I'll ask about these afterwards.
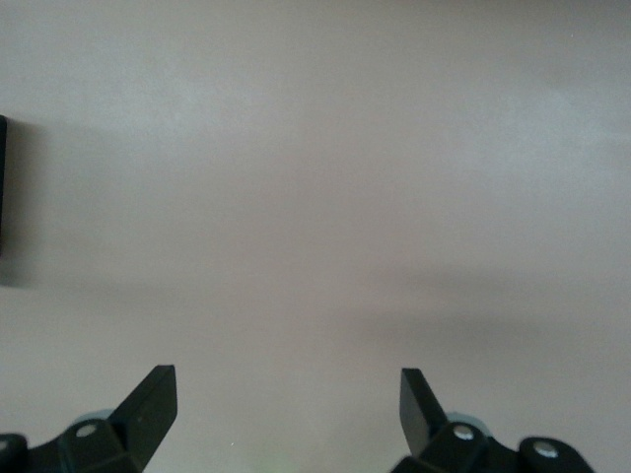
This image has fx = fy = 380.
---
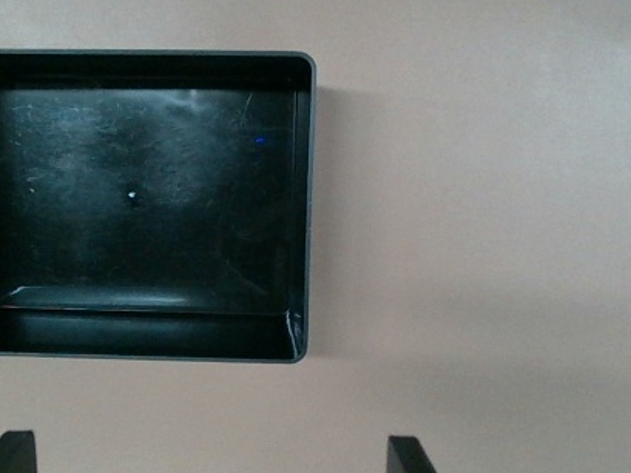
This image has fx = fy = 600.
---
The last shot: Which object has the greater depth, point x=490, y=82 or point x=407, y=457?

point x=490, y=82

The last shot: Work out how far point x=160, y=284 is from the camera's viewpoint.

55.8 cm

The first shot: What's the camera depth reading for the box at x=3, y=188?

56.2 cm

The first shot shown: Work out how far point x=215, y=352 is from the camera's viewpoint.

60.9 cm

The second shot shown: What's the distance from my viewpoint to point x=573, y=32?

55.1 cm

